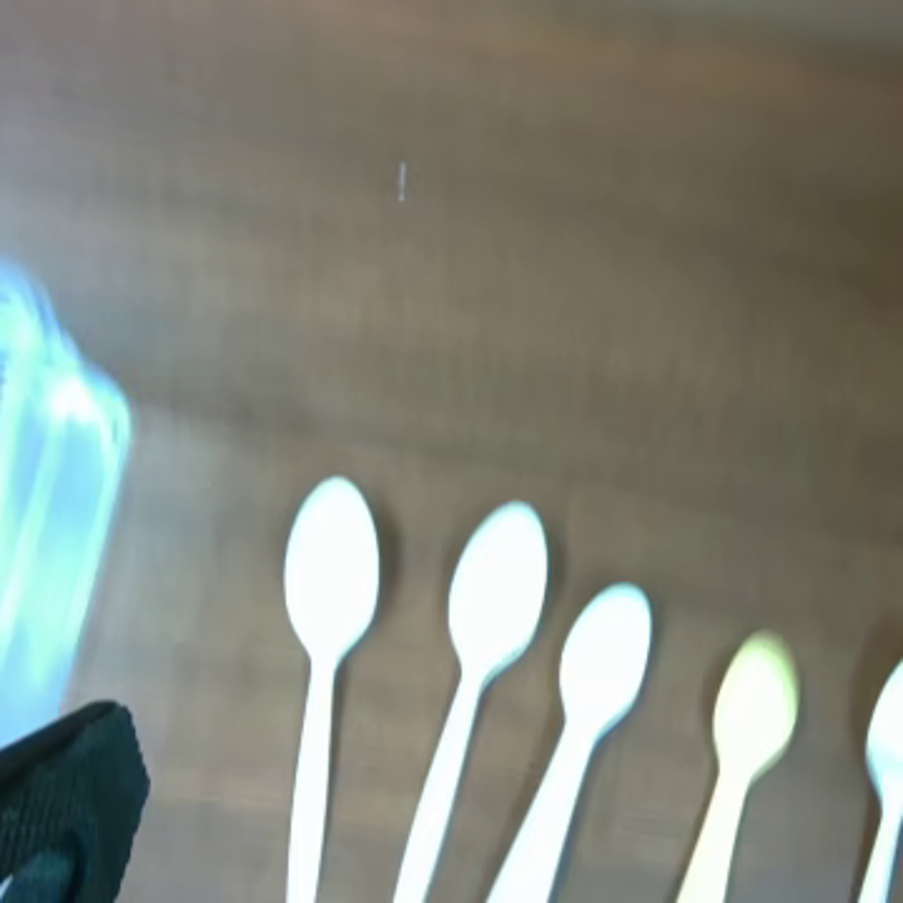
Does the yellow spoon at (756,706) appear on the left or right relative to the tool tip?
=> Right, no doubt.
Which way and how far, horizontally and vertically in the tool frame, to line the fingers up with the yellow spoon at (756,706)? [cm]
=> Shift 9.0 cm to the right and 16.3 cm down.
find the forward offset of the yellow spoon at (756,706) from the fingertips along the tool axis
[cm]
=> 18.8 cm in the pointing direction.
